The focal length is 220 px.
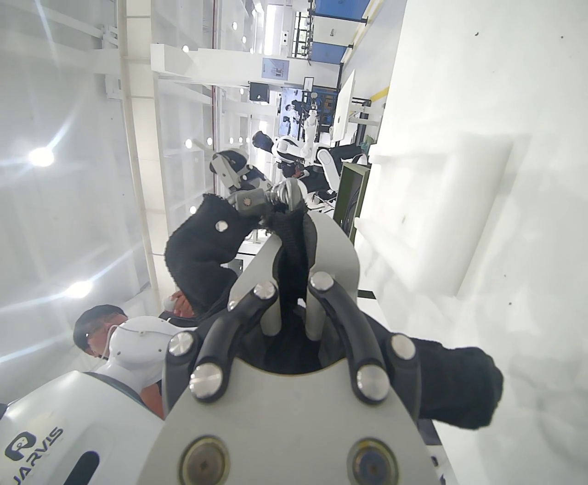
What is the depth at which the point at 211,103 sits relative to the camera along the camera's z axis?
579.8cm

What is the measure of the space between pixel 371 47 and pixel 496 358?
4.442m

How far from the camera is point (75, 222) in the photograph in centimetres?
373.7

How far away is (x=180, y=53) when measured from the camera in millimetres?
4057

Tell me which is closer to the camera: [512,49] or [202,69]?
[512,49]

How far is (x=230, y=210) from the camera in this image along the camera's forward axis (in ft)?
0.397

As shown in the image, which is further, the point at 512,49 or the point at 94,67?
the point at 94,67

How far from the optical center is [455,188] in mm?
191

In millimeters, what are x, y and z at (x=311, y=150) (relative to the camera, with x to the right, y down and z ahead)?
(193, -884, 2302)

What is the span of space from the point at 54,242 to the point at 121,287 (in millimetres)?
1652

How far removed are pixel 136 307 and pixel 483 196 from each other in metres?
6.307

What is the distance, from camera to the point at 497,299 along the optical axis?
17.7 centimetres

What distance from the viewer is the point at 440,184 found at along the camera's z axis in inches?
7.91

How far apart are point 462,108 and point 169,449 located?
14.02 inches

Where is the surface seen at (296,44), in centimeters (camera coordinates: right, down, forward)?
(6.9, -447.2, 495.8)

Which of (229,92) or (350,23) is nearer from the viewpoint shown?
(350,23)

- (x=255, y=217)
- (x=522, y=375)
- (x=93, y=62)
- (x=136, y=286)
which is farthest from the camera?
(x=136, y=286)

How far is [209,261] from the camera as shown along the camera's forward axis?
0.114 m

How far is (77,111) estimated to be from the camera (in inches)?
135.37

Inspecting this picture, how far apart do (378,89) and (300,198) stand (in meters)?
3.427

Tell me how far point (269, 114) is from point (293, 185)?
629.4 cm

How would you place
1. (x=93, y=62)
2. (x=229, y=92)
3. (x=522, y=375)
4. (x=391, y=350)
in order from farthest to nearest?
(x=229, y=92), (x=93, y=62), (x=522, y=375), (x=391, y=350)

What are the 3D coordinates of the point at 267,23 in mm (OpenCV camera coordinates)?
(-685, -5452, 5338)
